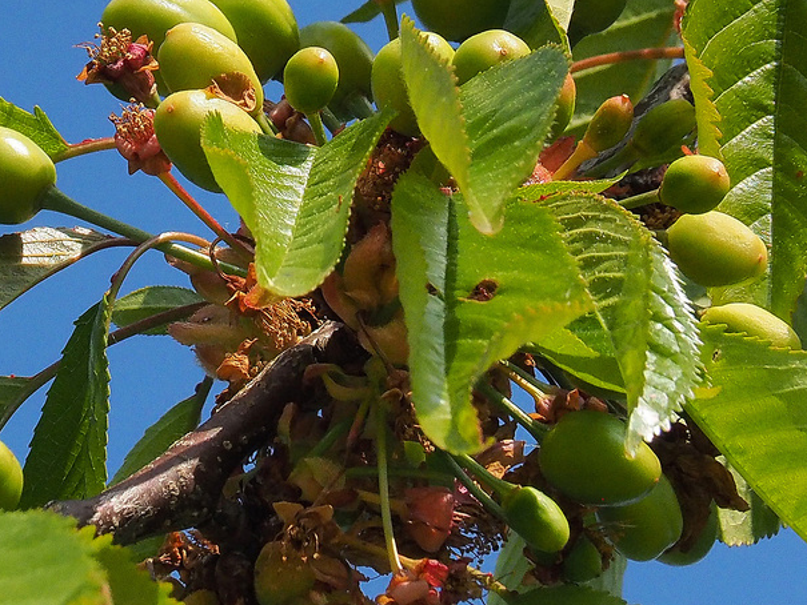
Say how far the spot at pixel (775, 400) is from the green unripe cherry located at (596, 459). No need to be exact. Reply in plain English.
Measured point to point, the spot at pixel (775, 400) and the green unripe cherry located at (596, 459) are 2cm apart.
From the camera, how far is the green unripe cherry located at (596, 459)? No need to be exact. Reply in plain English.
The camera sees the green unripe cherry located at (596, 459) at a depth of 21cm.
If I'm looking through this camera, how far away is the spot at pixel (598, 425)? No need to be exact. Reply in plain English.
The estimated depth of the spot at pixel (598, 425) from the camera is 21cm.
